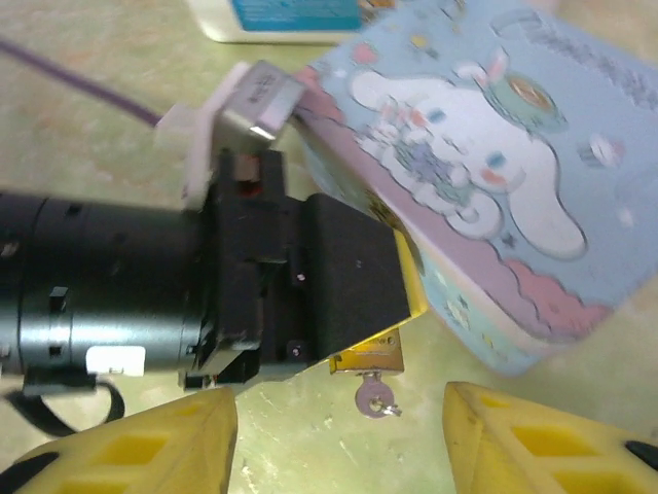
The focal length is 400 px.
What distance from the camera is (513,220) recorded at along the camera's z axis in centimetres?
15.0

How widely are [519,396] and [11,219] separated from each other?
207 millimetres

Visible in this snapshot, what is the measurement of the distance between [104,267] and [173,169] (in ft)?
0.66

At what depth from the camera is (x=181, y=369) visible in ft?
0.41

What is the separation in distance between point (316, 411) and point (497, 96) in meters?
0.17

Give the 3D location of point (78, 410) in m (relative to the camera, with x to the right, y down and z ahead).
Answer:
(-0.140, 0.090, 0.220)

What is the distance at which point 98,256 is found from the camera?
0.356ft

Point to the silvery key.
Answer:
(370, 395)

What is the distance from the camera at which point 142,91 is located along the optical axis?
339 millimetres

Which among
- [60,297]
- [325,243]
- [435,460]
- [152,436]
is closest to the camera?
[152,436]

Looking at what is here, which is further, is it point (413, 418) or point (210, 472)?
point (413, 418)

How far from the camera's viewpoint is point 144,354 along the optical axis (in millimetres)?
116

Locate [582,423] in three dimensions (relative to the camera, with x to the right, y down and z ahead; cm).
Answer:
(4.4, 3.1, 7.0)

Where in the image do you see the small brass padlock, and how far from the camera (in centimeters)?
(369,355), 15.8 centimeters

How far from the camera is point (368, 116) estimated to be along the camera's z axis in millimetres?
183

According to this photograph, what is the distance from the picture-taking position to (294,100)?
16.5 cm

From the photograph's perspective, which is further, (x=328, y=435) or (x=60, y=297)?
(x=328, y=435)

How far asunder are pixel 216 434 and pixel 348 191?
0.461 feet

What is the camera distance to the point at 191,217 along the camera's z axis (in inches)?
5.13
